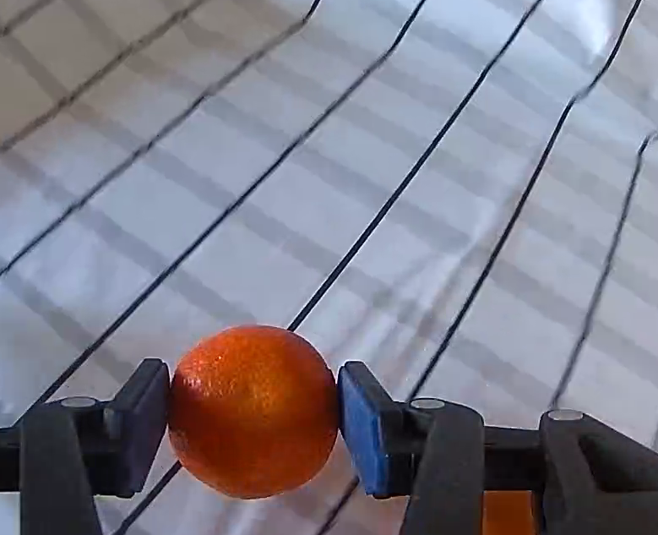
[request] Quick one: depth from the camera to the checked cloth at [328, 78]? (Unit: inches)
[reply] 11.4 in
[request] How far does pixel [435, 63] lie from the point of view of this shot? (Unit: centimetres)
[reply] 30.7 cm
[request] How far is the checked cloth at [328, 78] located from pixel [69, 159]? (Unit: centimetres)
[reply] 12.6 cm
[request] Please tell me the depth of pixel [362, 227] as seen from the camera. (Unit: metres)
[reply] 0.243 m
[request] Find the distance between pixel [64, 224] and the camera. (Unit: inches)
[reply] 8.7 in
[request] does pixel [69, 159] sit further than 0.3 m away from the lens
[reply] No
